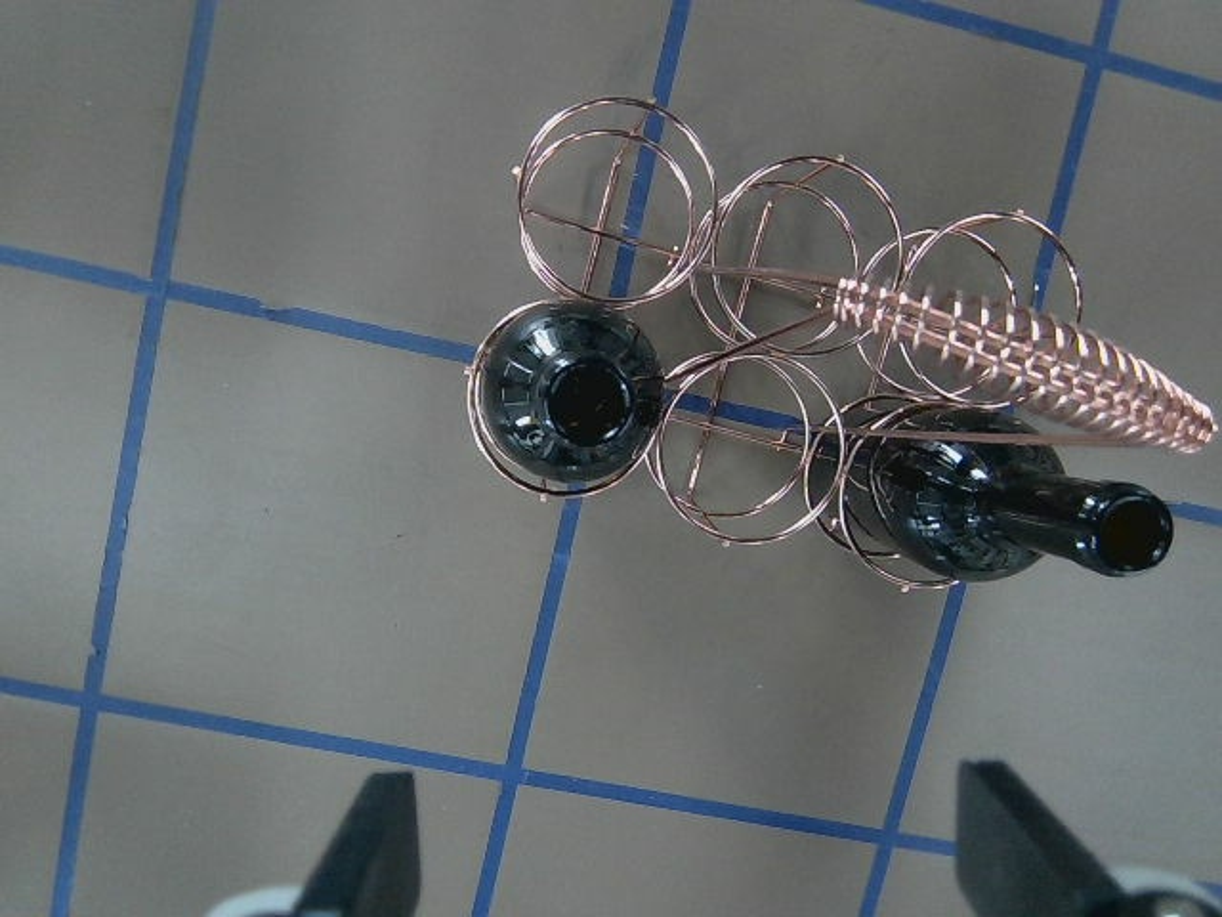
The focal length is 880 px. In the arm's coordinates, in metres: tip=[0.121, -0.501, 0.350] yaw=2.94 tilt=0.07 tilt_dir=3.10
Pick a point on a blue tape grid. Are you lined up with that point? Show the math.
Blue tape grid: pixel (159, 287)
Going straight down, the gripper lands at: (597, 510)
Error right in the image ≈ -0.235 m
Error up in the image ≈ 0.130 m
Image right, in the arm's axes = (cos(yaw), sin(yaw)) = (cos(2.94), sin(2.94)) = (-0.980, 0.200)
Image up, in the arm's axes = (-sin(yaw), cos(yaw)) = (-0.200, -0.980)
Move = error right × image right + error up × image up = -0.235 × (-0.980, 0.200) + 0.130 × (-0.200, -0.980) = (0.204, -0.174) m
New position = tip + move = (0.121, -0.501) + (0.204, -0.174) = (0.325, -0.675) m
Length of the move = √(0.204² + (-0.174)²) = 0.268 m
Lined up (within 0.02 m)? 0.268 ≥ 0.02, so no
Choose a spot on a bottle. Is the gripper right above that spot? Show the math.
Bottle: pixel (569, 400)
Going straight down, the gripper lands at: (597, 510)
Error right in the image ≈ -0.017 m
Error up in the image ≈ 0.068 m
Image right, in the arm's axes = (cos(yaw), sin(yaw)) = (cos(2.94), sin(2.94)) = (-0.980, 0.200)
Image up, in the arm's axes = (-sin(yaw), cos(yaw)) = (-0.200, -0.980)
Move = error right × image right + error up × image up = -0.017 × (-0.980, 0.200) + 0.068 × (-0.200, -0.980) = (0.003, -0.070) m
New position = tip + move = (0.121, -0.501) + (0.003, -0.070) = (0.124, -0.571) m
Length of the move = √(0.003² + (-0.070)²) = 0.070 m
Lined up (within 0.02 m)? 0.070 ≥ 0.02, so no
